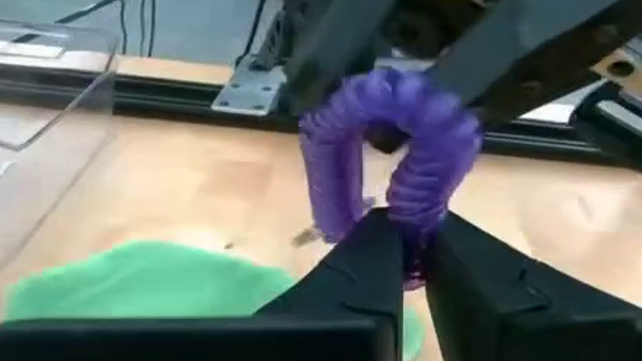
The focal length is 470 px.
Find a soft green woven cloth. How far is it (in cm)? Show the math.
Position in the image: (146, 280)
Endpoints: (19, 281), (291, 277)
Apparent size = √((291 - 19)² + (281 - 277)²) = 272 px
Actual size ≈ 15.5 cm
Depth = focal length × actual size / apparent size = 470 × 15.5 / 272 = 26.8 cm
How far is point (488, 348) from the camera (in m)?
0.07
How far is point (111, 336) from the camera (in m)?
0.03
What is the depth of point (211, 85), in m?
0.51
